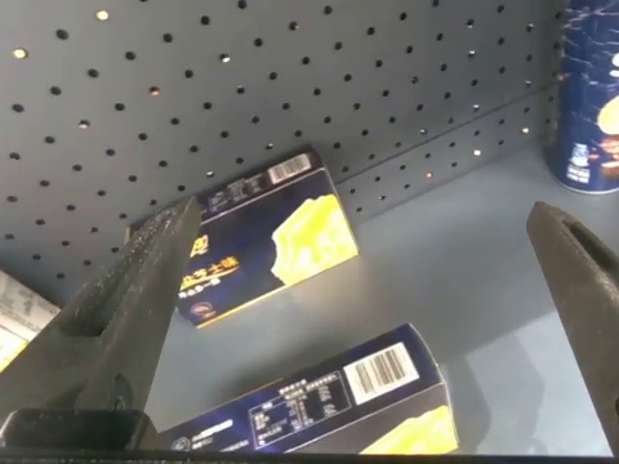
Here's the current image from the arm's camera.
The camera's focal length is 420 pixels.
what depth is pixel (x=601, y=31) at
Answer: From the viewpoint of this photo, pixel (x=601, y=31) is 254mm away.
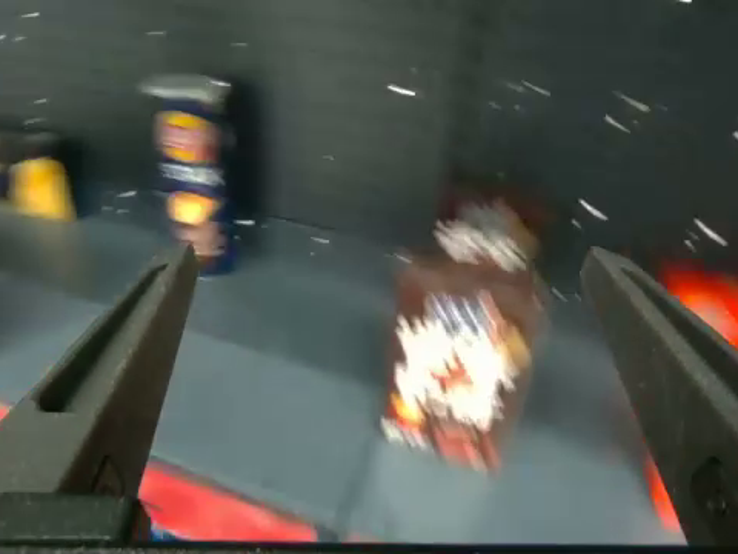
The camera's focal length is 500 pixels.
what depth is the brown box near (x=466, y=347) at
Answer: From the viewpoint of this photo, the brown box near (x=466, y=347) is 349mm away.
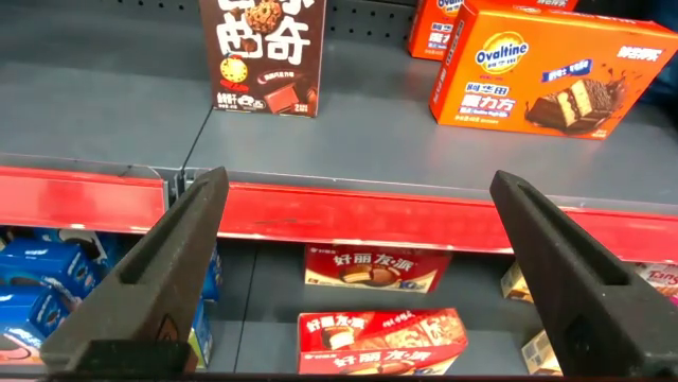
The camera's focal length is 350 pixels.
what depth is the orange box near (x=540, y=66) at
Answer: From the viewpoint of this photo, the orange box near (x=540, y=66) is 295mm away.
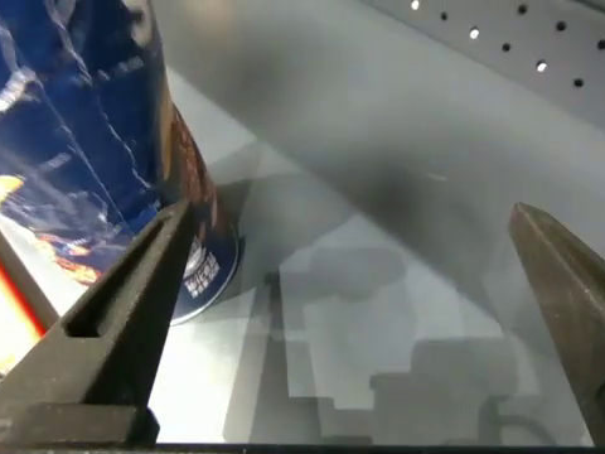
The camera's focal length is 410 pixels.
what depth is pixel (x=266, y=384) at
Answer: From the viewpoint of this photo, pixel (x=266, y=384) is 171mm away.
